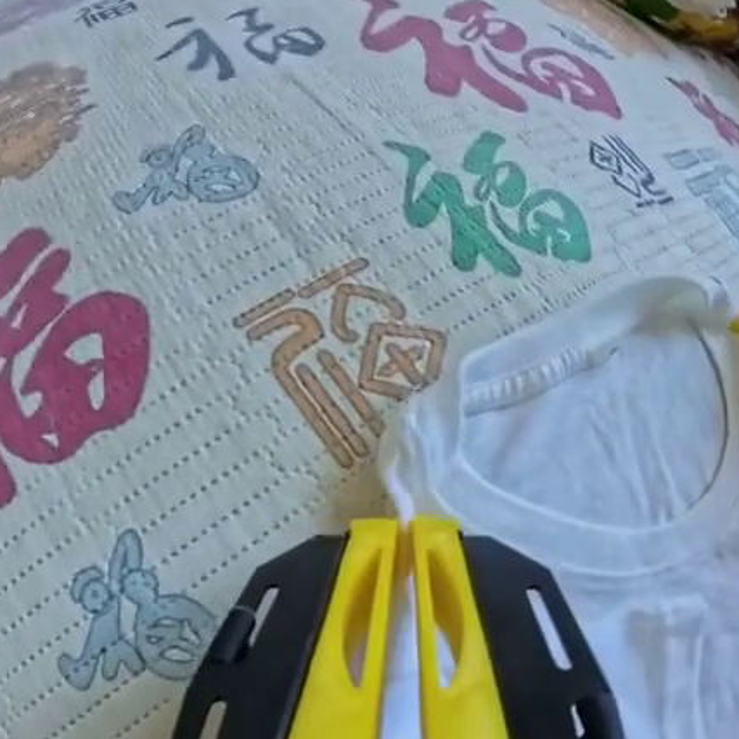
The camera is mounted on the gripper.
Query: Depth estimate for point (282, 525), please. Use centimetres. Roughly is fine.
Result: 15 cm.
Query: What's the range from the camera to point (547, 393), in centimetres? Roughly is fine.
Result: 19 cm.
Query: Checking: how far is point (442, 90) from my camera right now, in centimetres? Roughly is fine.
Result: 28 cm.
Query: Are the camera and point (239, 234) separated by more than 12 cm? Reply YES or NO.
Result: YES.
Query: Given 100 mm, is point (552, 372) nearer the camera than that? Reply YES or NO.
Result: NO.
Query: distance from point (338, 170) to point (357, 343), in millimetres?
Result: 97 mm.
